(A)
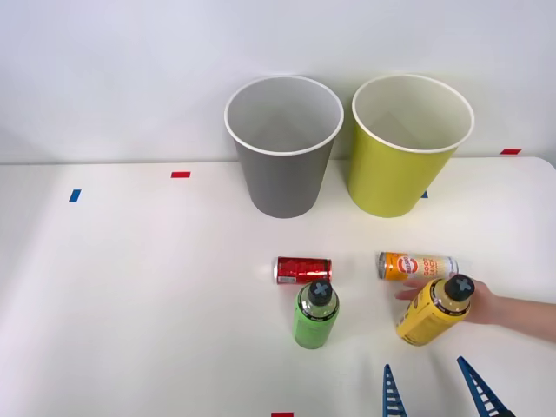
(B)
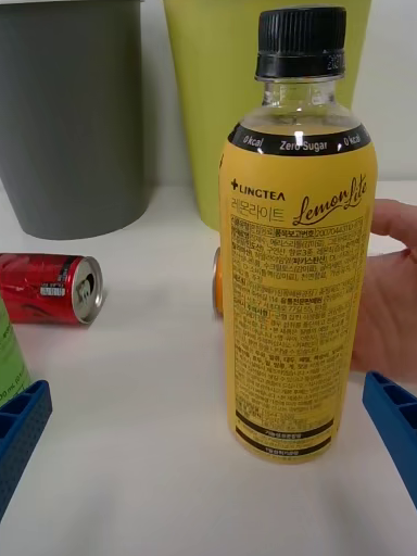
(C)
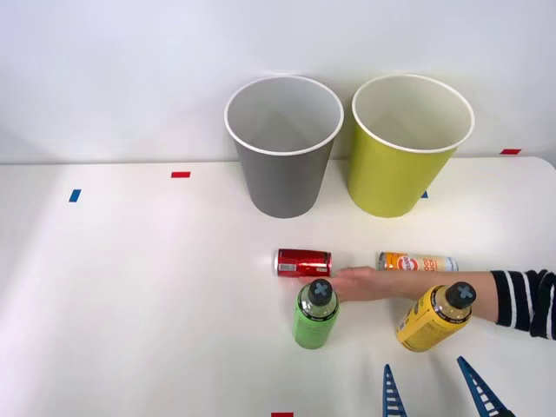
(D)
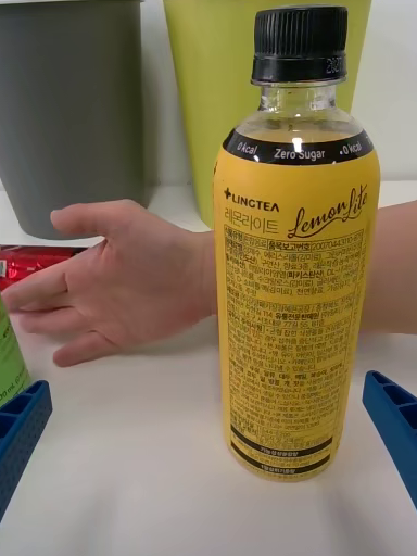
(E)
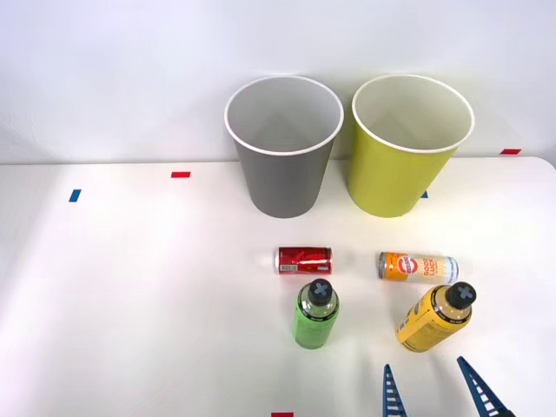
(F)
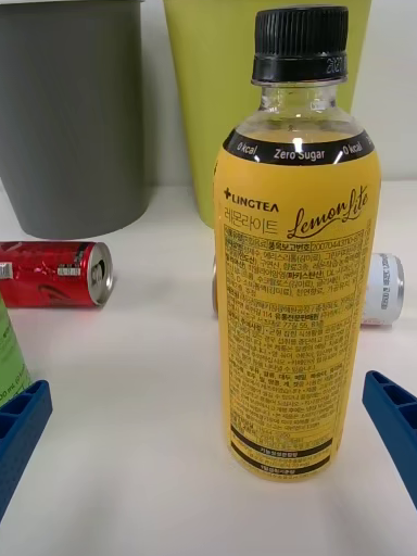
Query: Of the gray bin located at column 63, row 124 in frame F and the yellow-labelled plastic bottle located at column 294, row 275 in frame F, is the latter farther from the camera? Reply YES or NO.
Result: NO.
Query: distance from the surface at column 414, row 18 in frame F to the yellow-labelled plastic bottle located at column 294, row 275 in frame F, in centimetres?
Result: 48.3
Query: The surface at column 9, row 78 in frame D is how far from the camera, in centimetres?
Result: 37.0
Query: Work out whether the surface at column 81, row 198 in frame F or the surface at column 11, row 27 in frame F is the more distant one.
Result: surface at column 81, row 198 in frame F
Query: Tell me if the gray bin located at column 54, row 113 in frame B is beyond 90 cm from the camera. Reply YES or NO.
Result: NO.
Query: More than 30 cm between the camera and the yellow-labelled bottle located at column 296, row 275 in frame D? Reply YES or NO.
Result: NO.
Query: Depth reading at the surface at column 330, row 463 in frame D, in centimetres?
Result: 22.8
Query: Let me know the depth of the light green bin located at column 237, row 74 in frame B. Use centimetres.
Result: 36.0
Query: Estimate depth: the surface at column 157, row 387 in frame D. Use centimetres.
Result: 28.2
